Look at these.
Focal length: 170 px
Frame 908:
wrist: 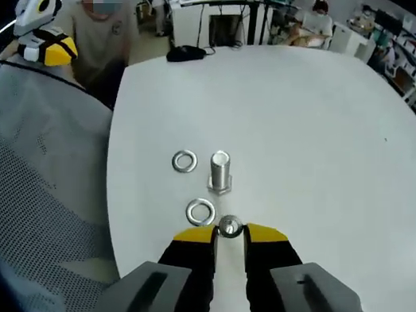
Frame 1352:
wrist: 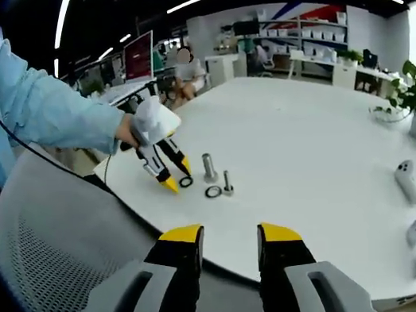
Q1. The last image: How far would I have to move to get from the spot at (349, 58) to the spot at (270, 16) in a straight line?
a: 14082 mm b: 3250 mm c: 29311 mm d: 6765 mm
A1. b

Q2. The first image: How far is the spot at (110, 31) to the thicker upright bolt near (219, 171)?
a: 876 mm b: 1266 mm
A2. a

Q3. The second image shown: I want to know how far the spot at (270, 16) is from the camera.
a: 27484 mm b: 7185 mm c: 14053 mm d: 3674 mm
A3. d

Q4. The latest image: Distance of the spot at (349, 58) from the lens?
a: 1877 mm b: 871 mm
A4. a

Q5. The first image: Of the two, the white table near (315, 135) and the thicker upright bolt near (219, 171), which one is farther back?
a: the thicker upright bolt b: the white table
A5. b

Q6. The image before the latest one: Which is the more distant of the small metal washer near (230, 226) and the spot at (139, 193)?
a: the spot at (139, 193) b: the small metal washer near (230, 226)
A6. a

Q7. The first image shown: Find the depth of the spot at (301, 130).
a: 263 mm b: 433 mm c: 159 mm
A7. a

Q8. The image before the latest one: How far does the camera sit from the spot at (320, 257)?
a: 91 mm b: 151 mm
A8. b

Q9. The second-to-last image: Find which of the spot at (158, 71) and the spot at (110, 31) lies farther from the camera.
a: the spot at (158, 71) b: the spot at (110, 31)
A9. b

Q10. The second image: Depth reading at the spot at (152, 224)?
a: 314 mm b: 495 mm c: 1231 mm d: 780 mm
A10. a

